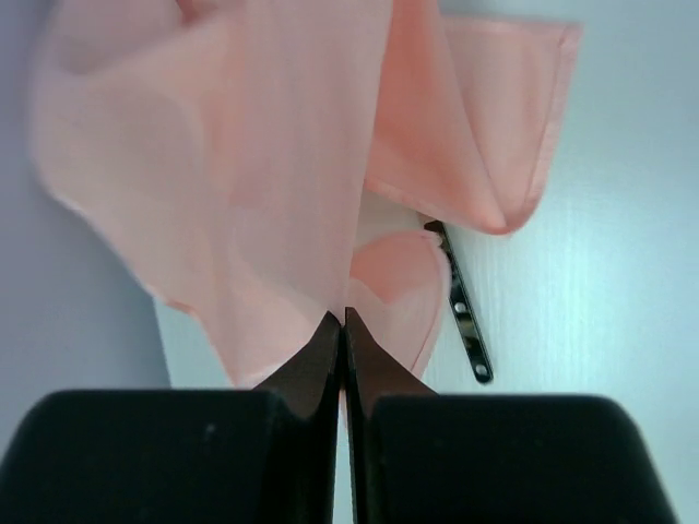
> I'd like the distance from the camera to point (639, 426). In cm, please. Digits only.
27.0
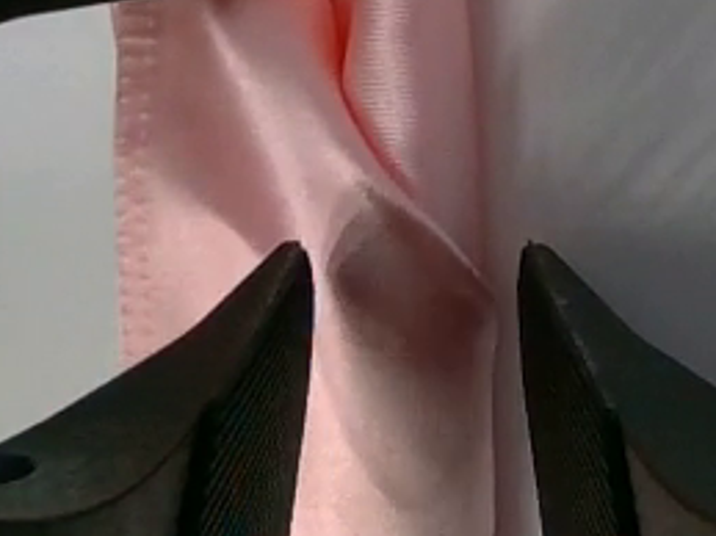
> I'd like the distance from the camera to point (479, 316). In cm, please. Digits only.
15.2
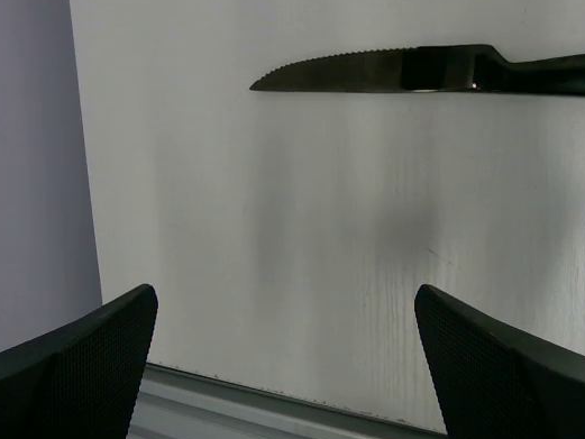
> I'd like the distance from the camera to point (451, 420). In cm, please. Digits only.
11.5
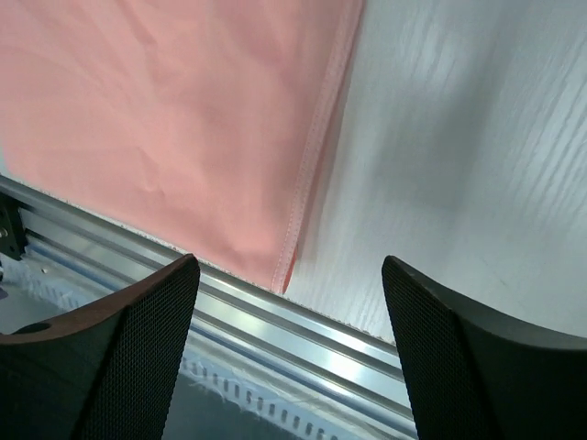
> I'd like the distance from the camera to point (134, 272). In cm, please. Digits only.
30.4
